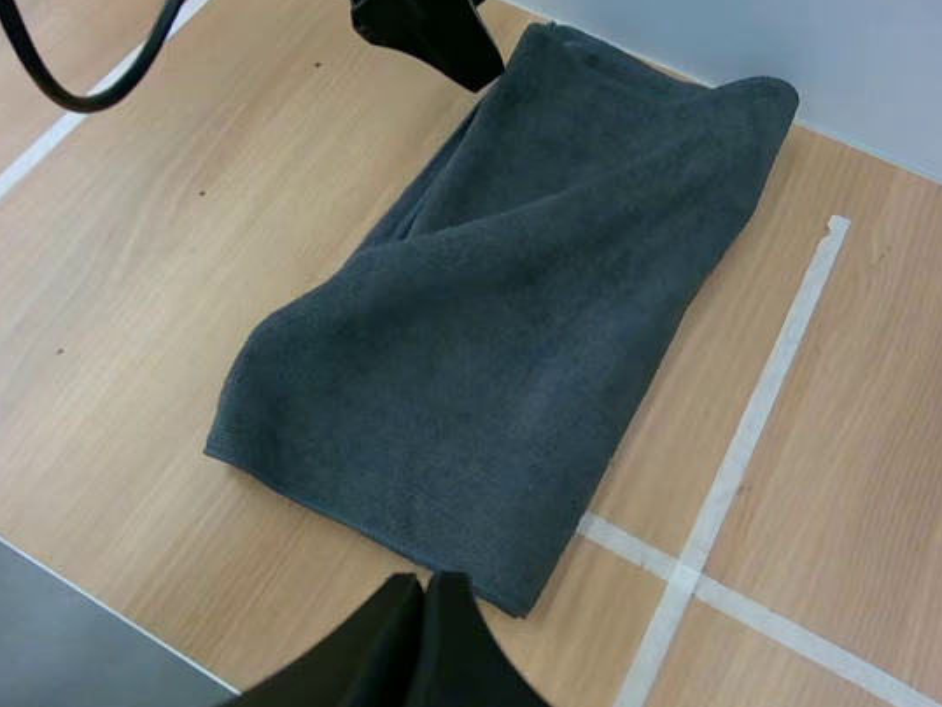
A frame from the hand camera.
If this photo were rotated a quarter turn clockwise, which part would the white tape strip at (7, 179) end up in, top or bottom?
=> Top.
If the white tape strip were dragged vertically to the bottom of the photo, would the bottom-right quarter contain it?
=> No.
